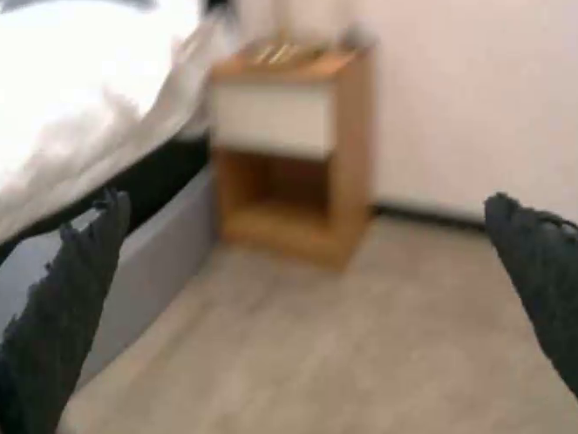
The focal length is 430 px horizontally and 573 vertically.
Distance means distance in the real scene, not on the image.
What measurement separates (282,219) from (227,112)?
0.309 m

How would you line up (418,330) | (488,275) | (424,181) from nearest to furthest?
(418,330), (488,275), (424,181)

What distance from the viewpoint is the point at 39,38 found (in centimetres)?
88.6

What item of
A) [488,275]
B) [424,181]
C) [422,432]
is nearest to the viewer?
[422,432]

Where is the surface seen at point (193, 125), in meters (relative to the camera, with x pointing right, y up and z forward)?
(-0.277, 0.199, 1.221)

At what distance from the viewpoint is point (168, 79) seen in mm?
1007

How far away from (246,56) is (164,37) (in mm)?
287

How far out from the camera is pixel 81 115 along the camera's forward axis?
34.07 inches

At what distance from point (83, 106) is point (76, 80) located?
0.043 m

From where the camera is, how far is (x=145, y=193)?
108.0 cm

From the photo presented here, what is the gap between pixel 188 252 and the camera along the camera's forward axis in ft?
3.957

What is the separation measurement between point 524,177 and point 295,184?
682 millimetres

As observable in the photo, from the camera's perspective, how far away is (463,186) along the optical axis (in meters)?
1.287

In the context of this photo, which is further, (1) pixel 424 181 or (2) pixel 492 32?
(1) pixel 424 181

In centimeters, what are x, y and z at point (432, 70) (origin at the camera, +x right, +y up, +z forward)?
(41.2, 31.8, 123.3)

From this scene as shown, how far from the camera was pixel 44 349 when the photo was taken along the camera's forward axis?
78mm

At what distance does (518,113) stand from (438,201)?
0.953ft

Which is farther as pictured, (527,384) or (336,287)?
(336,287)

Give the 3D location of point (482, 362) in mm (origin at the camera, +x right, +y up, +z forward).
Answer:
(416, -236, 935)

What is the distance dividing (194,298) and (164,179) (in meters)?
0.258

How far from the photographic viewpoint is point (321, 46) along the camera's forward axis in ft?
3.916

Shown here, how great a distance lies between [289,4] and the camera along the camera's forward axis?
4.512 feet

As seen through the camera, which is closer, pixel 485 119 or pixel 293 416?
pixel 293 416
